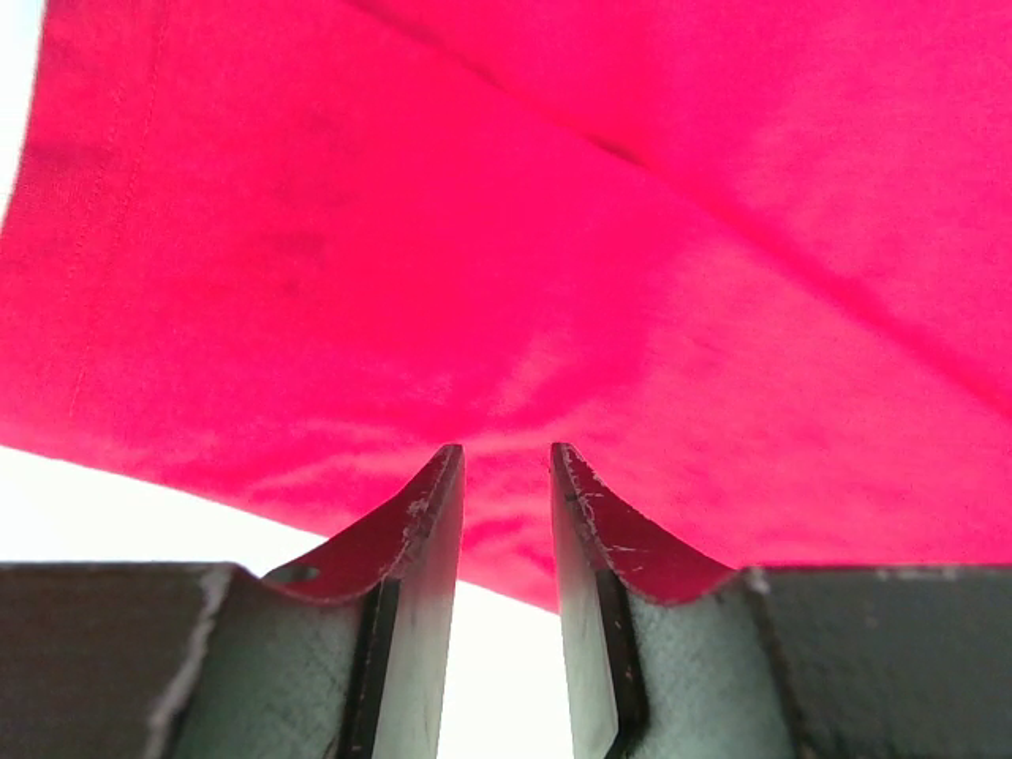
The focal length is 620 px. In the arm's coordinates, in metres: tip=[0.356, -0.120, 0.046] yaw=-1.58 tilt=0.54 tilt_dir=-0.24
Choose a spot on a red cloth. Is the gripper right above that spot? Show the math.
Red cloth: pixel (321, 241)
Going straight down, the gripper lands at: (488, 398)
Offset right in the image ≈ -0.042 m
Offset up in the image ≈ 0.047 m
Image right, in the arm's axes = (cos(yaw), sin(yaw)) = (cos(-1.58), sin(-1.58)) = (-0.009, -1.000)
Image up, in the arm's axes = (-sin(yaw), cos(yaw)) = (1.000, -0.009)
Move = offset right × image right + offset up × image up = -0.042 × (-0.009, -1.000) + 0.047 × (1.000, -0.009) = (0.047, 0.042) m
New position = tip + move = (0.356, -0.120) + (0.047, 0.042) = (0.403, -0.078) m
Distance to move = √(0.047² + 0.042²) = 0.063 m
Lined up (within 0.02 m)? 0.063 ≥ 0.02, so no
